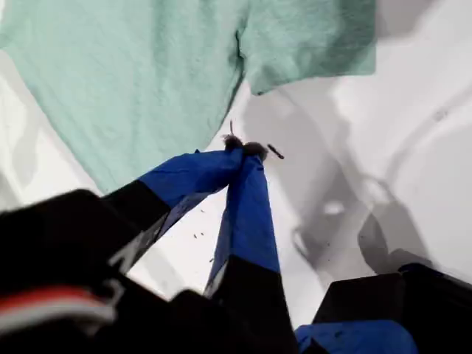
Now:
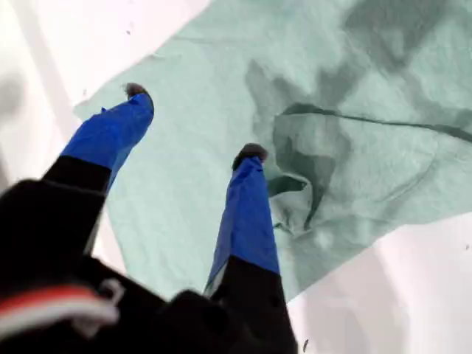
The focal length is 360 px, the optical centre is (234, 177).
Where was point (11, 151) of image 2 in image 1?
out of view
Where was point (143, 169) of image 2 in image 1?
[62, 62]
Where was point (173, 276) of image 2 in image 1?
[124, 149]
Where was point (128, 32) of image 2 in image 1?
out of view
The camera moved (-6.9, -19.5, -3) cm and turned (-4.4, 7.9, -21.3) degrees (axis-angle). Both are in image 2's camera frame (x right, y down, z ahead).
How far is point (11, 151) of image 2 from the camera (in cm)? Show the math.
In image 1: out of view, so can't triangulate
Depth: about 44.3 cm
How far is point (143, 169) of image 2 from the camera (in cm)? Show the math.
In image 1: (62, 62)
Lens distortion: small
With the camera's turn undone = (62, 62) rotated by (4.4, -7.9, 21.3) degrees = (57, -50)
Disparity in y = -50 - 169 = -219 px
Pixels from centre = -50 - 177 = -227 px
Depth = (focal length * move down - pixels from centre * move ahead) / disparity = (360 * (-19.5) - (-227) * (-3)) / (-219) = (-7020 - 681) / (-219) = -7701 / (-219) = 35.2 cm
